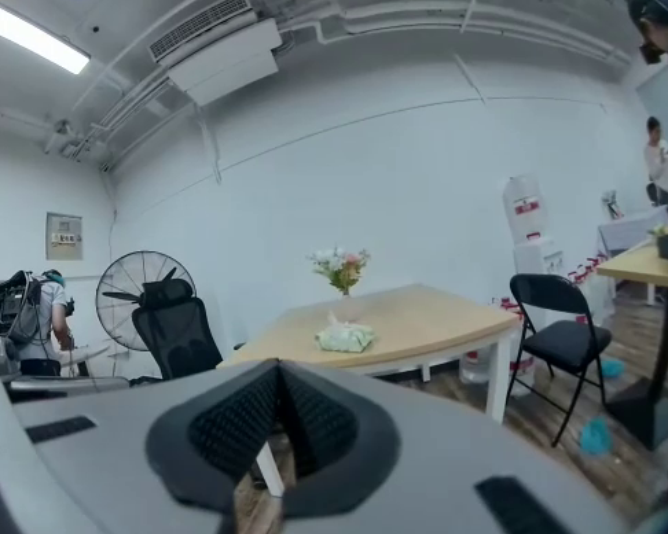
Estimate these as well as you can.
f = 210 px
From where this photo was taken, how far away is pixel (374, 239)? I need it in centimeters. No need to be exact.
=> 154 centimeters
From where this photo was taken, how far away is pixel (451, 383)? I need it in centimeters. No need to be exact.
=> 132 centimeters
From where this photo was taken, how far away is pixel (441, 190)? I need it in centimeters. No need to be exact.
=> 150 centimeters
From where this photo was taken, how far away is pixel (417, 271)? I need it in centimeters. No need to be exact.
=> 152 centimeters
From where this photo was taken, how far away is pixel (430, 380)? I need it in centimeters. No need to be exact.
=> 142 centimeters
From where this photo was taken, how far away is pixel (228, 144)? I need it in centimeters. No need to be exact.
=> 162 centimeters
